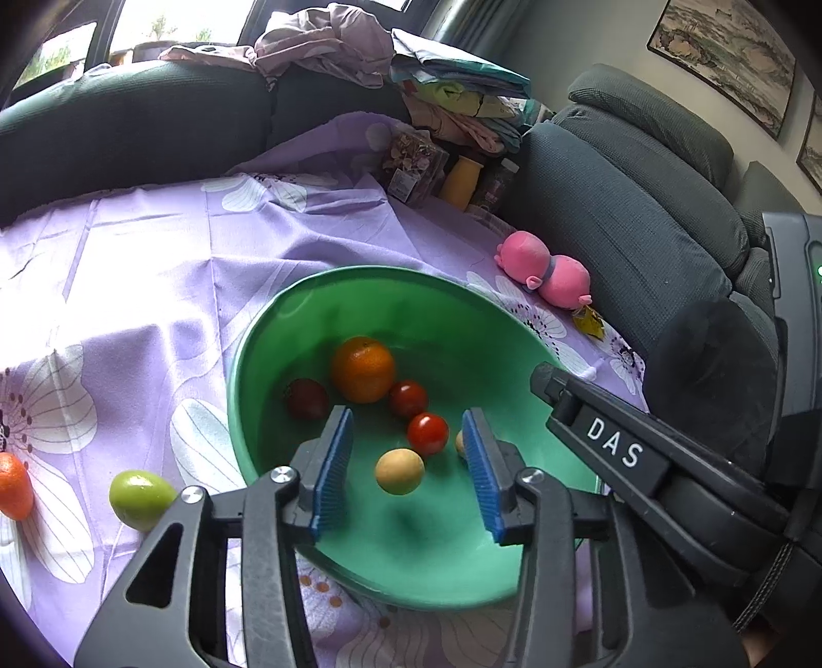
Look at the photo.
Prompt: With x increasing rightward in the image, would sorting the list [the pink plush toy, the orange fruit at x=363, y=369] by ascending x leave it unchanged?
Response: No

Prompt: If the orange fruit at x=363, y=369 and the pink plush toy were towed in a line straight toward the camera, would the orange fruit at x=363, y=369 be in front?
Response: Yes

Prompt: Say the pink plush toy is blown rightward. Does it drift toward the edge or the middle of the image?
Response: The edge

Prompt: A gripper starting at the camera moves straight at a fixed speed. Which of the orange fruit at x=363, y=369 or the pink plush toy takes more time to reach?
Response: The pink plush toy

